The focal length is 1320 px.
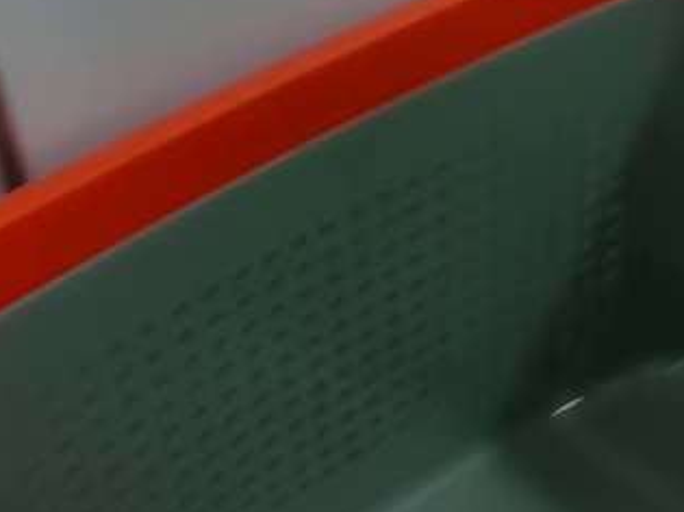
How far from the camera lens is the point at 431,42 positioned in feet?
1.166

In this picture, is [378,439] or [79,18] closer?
[79,18]

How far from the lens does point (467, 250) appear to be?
415mm

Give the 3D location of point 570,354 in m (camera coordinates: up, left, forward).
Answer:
(-0.036, -0.082, 0.482)

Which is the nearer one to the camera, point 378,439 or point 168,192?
point 168,192

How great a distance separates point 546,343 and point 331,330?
4.23 inches

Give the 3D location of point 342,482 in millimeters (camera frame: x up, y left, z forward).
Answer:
(-75, 0, 441)

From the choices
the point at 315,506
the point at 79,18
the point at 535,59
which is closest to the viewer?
the point at 79,18

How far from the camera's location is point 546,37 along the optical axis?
1.256 ft

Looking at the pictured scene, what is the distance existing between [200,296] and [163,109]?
51 mm

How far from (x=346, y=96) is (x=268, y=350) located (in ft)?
0.264

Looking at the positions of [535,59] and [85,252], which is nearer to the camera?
[85,252]

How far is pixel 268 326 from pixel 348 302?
2.9cm

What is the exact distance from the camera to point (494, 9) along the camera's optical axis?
36.4 cm

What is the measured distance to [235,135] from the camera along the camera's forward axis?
32.9cm

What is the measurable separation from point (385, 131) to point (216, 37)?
0.182 feet

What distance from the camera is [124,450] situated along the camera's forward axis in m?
0.361

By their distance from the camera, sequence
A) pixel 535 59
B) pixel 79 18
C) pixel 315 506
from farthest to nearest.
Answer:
pixel 315 506 > pixel 535 59 > pixel 79 18

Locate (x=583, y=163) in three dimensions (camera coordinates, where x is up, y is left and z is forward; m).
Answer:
(0.030, -0.077, 0.425)

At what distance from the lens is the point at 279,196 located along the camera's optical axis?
34.9 cm

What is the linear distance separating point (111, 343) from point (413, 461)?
158 mm

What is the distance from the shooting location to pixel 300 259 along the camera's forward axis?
1.207ft

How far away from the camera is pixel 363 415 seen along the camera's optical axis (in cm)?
42.8
